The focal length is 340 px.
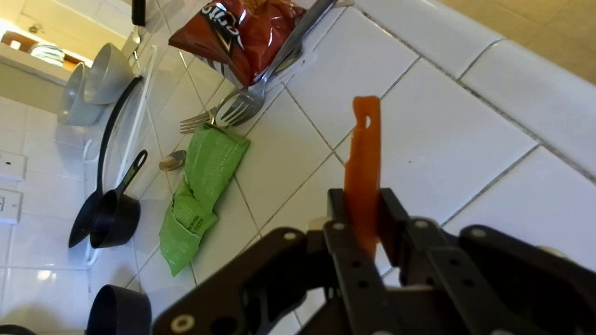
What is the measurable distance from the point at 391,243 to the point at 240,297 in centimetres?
7.7

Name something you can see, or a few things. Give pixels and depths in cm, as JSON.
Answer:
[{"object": "orange-handled metal spatula", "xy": [365, 154], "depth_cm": 15.7}]

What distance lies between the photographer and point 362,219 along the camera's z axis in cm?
15.7

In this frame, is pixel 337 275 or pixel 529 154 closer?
pixel 337 275

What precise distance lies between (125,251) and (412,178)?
474 mm

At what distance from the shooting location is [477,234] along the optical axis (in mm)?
119

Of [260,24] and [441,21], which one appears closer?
[441,21]

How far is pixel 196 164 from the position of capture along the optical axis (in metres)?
0.416

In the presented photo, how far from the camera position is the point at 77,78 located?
0.785 metres

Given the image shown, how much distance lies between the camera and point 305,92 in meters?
0.358

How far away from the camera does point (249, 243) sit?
13.90 inches

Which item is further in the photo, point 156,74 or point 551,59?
point 551,59

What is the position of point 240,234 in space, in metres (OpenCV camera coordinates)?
(-0.065, 0.069, 0.367)

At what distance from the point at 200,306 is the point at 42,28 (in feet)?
11.221

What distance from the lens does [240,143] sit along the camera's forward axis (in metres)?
0.388

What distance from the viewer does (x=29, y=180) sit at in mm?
644

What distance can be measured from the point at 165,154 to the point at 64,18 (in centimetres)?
277.4

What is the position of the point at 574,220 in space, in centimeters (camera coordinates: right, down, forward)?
(14.8, 2.8, 18.5)
